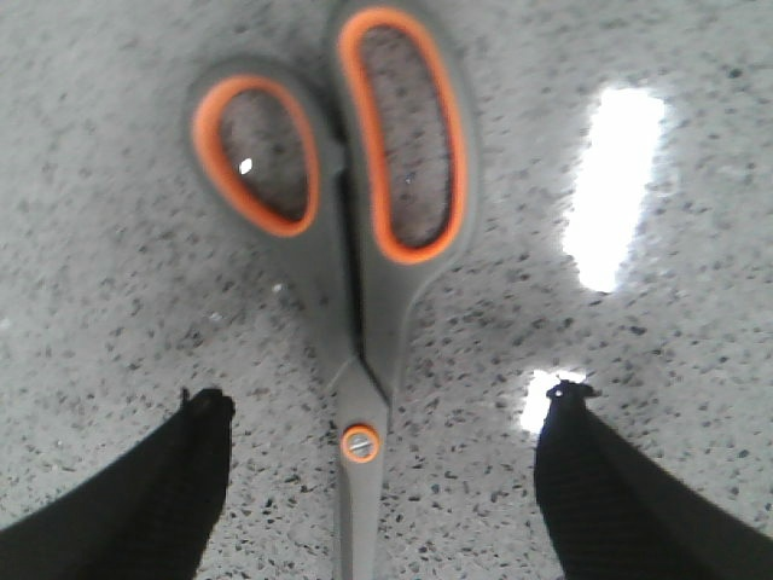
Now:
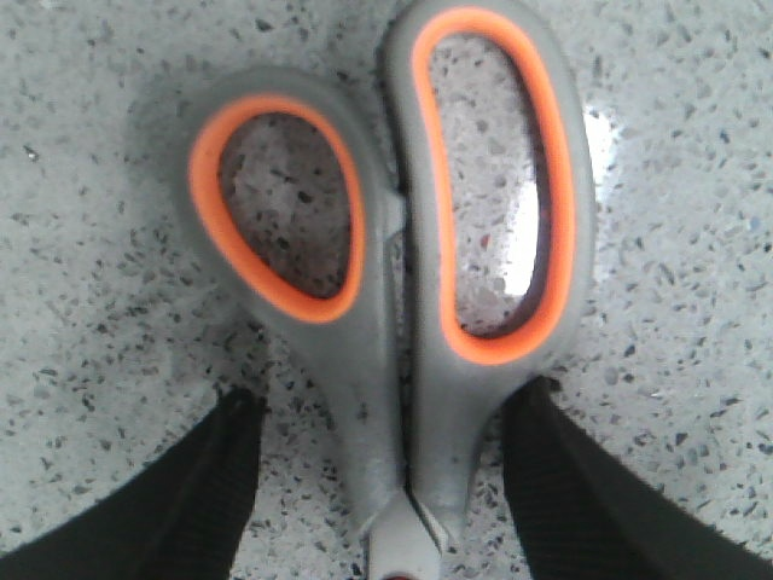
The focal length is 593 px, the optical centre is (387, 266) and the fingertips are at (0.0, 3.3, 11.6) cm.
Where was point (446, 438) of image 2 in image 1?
[385, 318]
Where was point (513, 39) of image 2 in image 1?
[412, 27]
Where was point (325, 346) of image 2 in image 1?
[295, 253]
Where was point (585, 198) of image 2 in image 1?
[473, 140]
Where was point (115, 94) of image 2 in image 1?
[143, 82]
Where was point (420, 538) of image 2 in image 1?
[372, 393]
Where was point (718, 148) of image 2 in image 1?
[577, 98]
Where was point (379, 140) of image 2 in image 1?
[327, 105]
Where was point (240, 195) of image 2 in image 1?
[233, 150]
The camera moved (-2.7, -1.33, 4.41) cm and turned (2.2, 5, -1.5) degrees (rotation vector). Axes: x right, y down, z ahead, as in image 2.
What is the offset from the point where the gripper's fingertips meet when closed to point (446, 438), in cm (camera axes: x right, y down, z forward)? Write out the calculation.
In image 1: (385, 318)
Lens distortion: small
Without the rotation = (385, 318) rotated by (-2.2, -5, 1.5) degrees = (331, 341)
Disparity in x = 331 - 446 = -115 px
Pixels from centre = 331 - 387 = -56 px
Depth = (focal length * move right - pixels from centre * move ahead) / disparity = (593 * (-2.7) - (-56) * 4.41) / (-115) = (-1601.1 - (-246.96)) / (-115) = -1354.14 / (-115) = 11.8 cm
Right of the camera = (x - centre x) * depth / focal length = (446 - 387) * 11.8 / 593 = 1.2 cm
Down from the camera = (y - centre y) * depth / focal length = (438 - 266) * 11.8 / 593 = 3.4 cm
Offset = (right, down, depth) - fingertips = (1.2, 3.4, 11.8) - (0.0, 3.3, 11.6) = (1.2, 0.1, 0.2) cm
If I closed now, would that point be between the fingertips? yes
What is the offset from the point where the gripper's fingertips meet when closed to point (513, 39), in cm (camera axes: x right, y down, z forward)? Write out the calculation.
In image 1: (412, 27)
Lens distortion: small
Without the rotation = (412, 27) rotated by (-2.2, -5, 1.5) degrees = (366, 53)
Disparity in x = 366 - 513 = -147 px
Pixels from centre = 366 - 387 = -21 px
Depth = (focal length * move right - pixels from centre * move ahead) / disparity = (593 * (-2.7) - (-21) * 4.41) / (-147) = (-1601.1 - (-92.61)) / (-147) = -1508.49 / (-147) = 10.3 cm
Right of the camera = (x - centre x) * depth / focal length = (513 - 387) * 10.3 / 593 = 2.2 cm
Down from the camera = (y - centre y) * depth / focal length = (39 - 266) * 10.3 / 593 = -3.9 cm
Offset = (right, down, depth) - fingertips = (2.2, -3.9, 10.3) - (0.0, 3.3, 11.6) = (2.2, -7.2, -1.3) cm
If I closed now, would that point be between the fingertips? no
